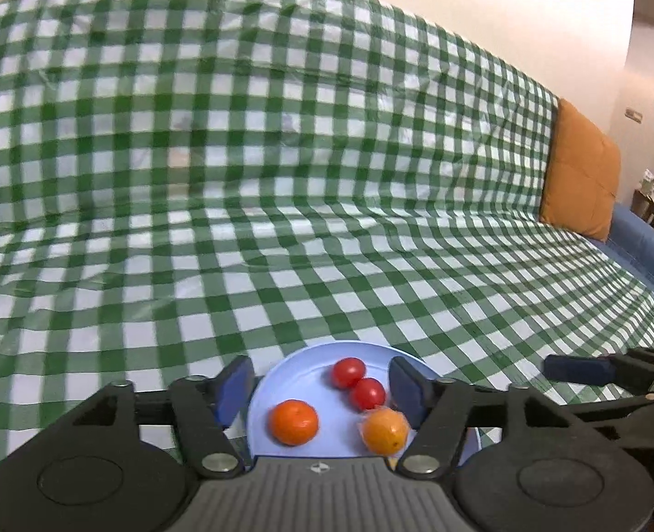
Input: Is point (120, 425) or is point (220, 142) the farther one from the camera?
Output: Point (220, 142)
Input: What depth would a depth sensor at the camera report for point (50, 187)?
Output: Roughly 0.385 meters
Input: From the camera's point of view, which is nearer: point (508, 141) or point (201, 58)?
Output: Point (201, 58)
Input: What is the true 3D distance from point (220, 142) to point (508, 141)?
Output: Roughly 0.740 meters
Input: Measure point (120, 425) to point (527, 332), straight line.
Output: Roughly 0.515 meters
